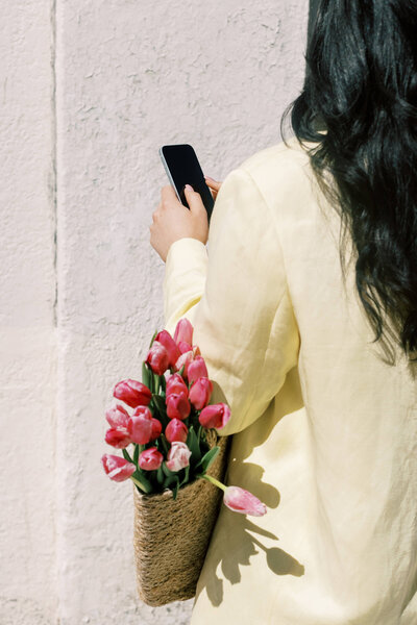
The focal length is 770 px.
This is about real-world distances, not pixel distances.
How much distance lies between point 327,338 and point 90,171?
1.32 metres

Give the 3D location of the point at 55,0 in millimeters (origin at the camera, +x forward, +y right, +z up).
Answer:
(2104, -417, 852)

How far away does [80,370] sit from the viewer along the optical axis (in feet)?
7.23

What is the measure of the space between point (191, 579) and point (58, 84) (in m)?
1.39

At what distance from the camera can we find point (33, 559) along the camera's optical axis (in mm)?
2324

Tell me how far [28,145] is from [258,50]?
2.29ft

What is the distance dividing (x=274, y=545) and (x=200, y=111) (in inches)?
54.2

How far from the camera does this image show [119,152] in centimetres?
215

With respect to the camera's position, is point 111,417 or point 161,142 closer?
point 111,417

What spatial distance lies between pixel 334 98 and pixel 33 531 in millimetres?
1786

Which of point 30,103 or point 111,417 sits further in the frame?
point 30,103

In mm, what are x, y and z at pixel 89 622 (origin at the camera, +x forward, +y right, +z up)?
(2330, -361, -937)

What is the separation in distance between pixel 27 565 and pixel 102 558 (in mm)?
233

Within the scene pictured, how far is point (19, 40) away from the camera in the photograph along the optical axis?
2.12 meters

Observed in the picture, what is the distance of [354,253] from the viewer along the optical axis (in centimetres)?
97

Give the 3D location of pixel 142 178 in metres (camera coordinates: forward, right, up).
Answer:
(2.18, -0.19, 0.38)

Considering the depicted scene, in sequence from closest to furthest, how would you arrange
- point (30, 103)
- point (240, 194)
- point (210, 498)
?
point (240, 194)
point (210, 498)
point (30, 103)

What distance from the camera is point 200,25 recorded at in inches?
84.3

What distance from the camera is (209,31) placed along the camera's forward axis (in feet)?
7.04

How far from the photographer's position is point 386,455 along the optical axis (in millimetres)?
1023

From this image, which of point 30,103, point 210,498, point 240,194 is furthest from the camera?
point 30,103

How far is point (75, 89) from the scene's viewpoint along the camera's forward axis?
210cm

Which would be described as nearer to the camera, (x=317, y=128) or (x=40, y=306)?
(x=317, y=128)
